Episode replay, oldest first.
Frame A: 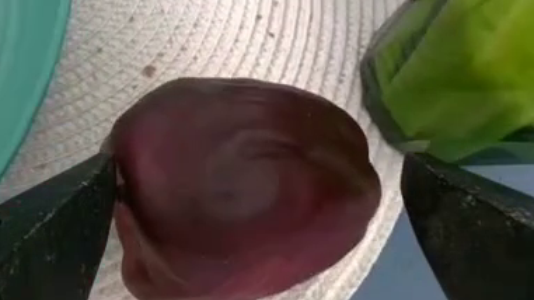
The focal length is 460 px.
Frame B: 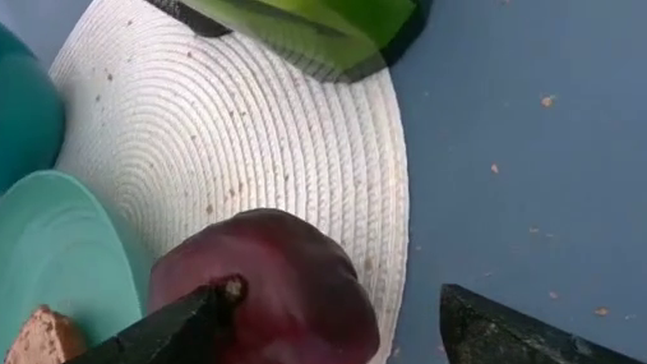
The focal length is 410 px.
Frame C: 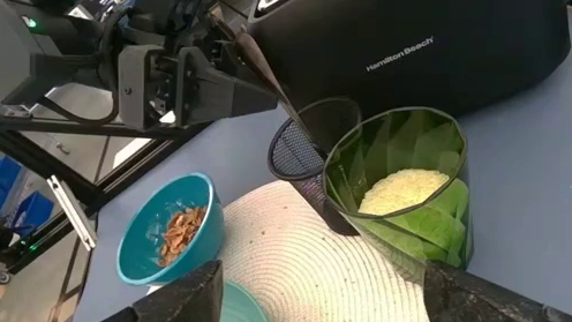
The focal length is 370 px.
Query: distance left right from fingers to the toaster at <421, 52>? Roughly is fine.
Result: right: 0.10 meters
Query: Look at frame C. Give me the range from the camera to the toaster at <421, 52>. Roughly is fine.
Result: roughly 0.30 meters
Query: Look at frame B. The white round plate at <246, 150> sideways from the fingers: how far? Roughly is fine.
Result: left: 0.03 meters
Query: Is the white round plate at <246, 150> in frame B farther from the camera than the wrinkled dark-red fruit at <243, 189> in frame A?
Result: yes
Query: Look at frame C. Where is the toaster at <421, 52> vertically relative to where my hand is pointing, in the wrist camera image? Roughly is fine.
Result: up: 0.07 meters
